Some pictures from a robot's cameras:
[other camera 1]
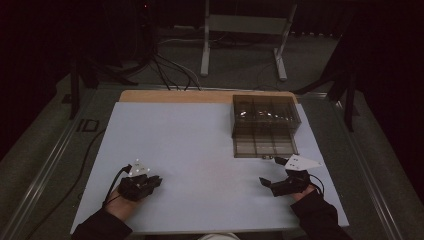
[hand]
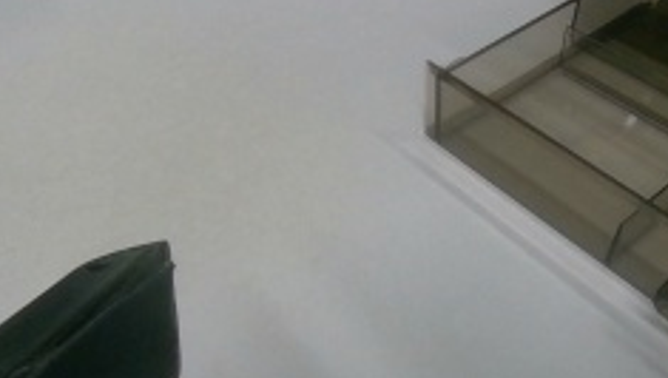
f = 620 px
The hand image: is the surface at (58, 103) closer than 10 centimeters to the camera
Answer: no
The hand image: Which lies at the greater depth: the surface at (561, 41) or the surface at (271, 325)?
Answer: the surface at (561, 41)
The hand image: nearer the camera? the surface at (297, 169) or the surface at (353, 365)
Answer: the surface at (353, 365)
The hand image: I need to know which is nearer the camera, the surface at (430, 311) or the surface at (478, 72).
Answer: the surface at (430, 311)
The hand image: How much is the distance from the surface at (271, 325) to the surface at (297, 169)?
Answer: about 6.2 centimeters
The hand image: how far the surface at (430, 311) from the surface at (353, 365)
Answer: about 2.6 centimeters
